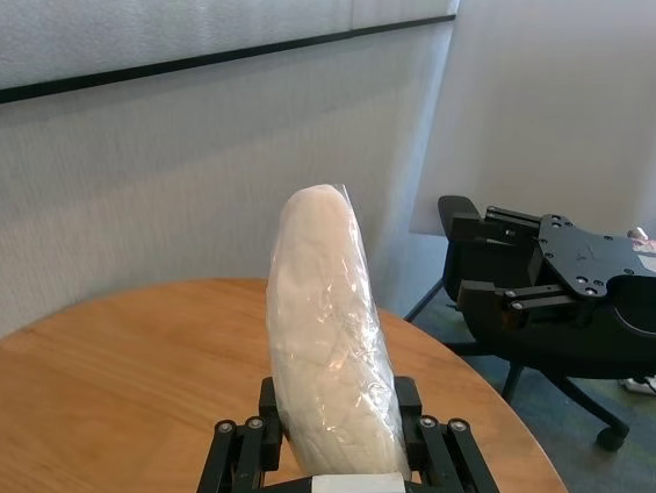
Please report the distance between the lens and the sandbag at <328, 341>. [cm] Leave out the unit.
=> 15.2
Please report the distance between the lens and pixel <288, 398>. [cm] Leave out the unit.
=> 14.6
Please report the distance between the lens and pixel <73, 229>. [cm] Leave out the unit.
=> 50.1
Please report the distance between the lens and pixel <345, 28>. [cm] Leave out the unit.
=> 75.9
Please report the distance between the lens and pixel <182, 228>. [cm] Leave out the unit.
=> 63.5
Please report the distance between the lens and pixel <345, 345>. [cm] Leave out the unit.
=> 15.1
